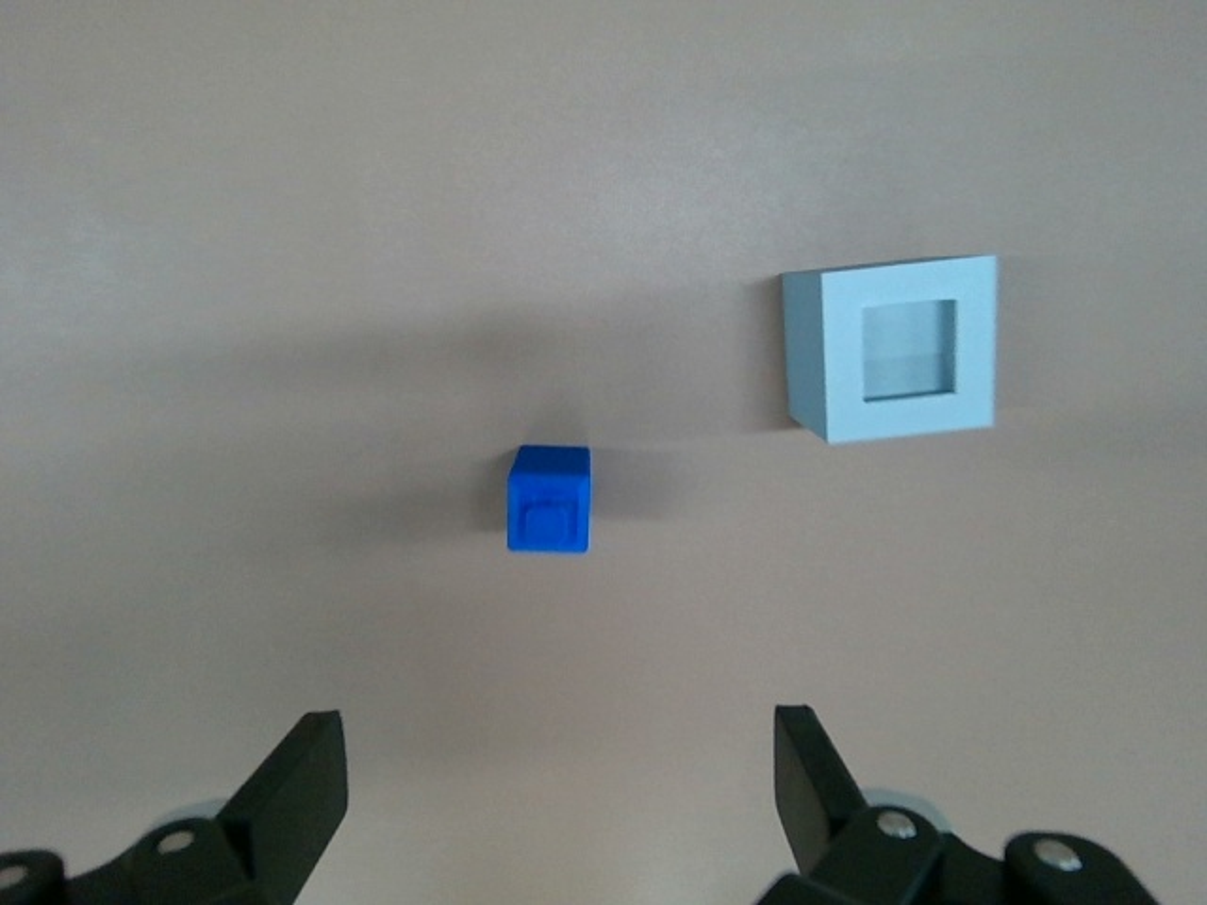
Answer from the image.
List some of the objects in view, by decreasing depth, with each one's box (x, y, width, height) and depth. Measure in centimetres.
- blue cube: [507, 445, 85, 109]; 39.0 cm
- light blue hollow box: [781, 256, 217, 187]; 38.5 cm

